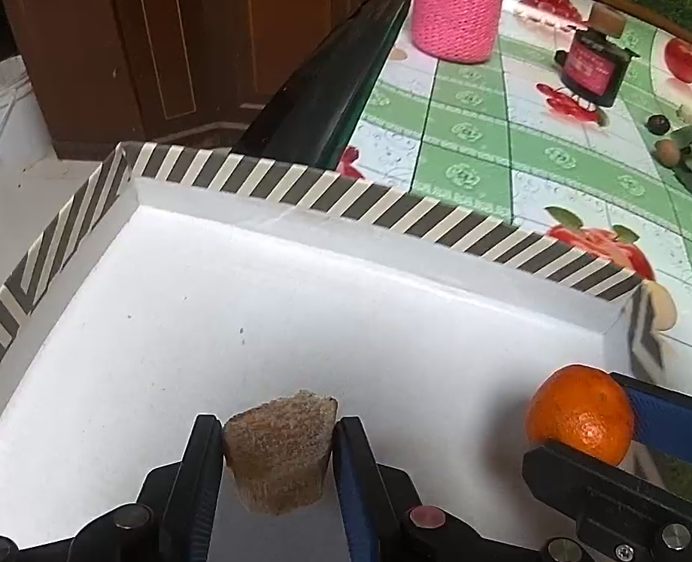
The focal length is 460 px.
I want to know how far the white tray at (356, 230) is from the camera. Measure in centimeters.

18.3 centimeters

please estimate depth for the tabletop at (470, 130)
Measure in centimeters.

29.5 centimeters

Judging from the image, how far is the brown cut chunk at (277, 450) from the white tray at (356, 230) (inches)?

4.0 inches

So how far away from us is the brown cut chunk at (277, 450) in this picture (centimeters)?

10.5 centimeters

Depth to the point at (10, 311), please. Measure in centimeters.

12.3 centimeters

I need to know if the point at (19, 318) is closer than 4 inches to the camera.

No

